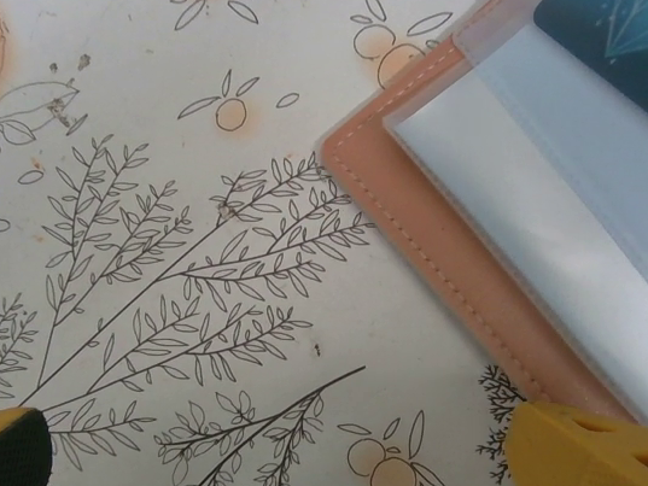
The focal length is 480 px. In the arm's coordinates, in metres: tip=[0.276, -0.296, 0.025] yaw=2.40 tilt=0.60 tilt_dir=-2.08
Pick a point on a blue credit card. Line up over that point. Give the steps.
Blue credit card: at (600, 11)
Going straight down, the gripper lands at: (288, 411)
Gap right in the image ≈ 0.068 m
Gap up in the image ≈ 0.083 m
Image right, in the arm's axes = (cos(yaw), sin(yaw)) = (cos(2.40), sin(2.40)) = (-0.737, 0.675)
Image up, in the arm's axes = (-sin(yaw), cos(yaw)) = (-0.675, -0.737)
Move = gap right × image right + gap up × image up = 0.068 × (-0.737, 0.675) + 0.083 × (-0.675, -0.737) = (-0.106, -0.015) m
New position = tip + move = (0.276, -0.296) + (-0.106, -0.015) = (0.170, -0.311) m
Length of the move = √((-0.106)² + (-0.015)²) = 0.107 m
Lined up already (within 0.02 m)? 0.107 ≥ 0.02, so no
